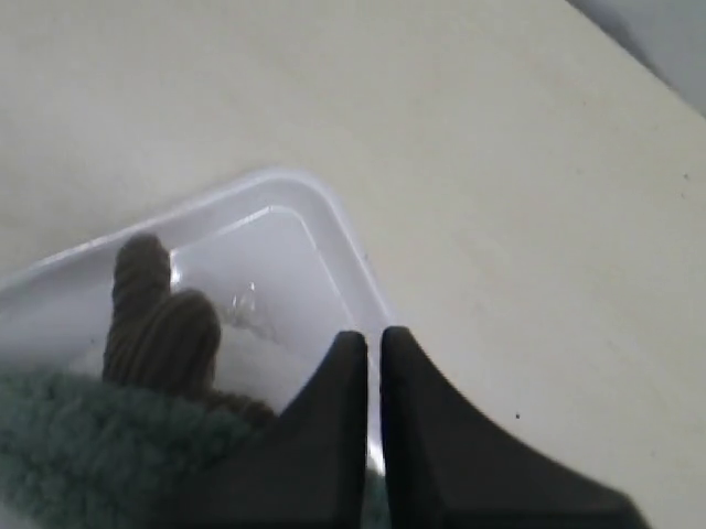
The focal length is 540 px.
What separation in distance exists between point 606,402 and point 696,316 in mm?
81

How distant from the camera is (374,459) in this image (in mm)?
265

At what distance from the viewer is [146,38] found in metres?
0.254

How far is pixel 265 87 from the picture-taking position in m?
0.267

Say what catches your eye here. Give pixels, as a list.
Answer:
- fuzzy scarf (88, 440)

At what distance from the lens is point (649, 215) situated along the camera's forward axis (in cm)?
32.4

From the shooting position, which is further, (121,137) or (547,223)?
(547,223)

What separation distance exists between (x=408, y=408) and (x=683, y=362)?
309 mm

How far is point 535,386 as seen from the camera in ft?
0.970

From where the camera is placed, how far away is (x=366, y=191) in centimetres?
27.6

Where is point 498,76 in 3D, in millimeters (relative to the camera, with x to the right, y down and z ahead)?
(81, -92, 303)

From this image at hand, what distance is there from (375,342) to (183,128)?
0.138 metres

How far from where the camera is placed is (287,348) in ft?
0.850

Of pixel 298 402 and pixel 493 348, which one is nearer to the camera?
pixel 298 402

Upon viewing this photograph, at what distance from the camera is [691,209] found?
1.092 feet

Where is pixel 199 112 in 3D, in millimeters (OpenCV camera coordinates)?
(-72, -61, 257)

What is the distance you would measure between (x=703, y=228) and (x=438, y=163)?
0.177 meters

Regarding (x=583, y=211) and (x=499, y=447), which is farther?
(x=583, y=211)
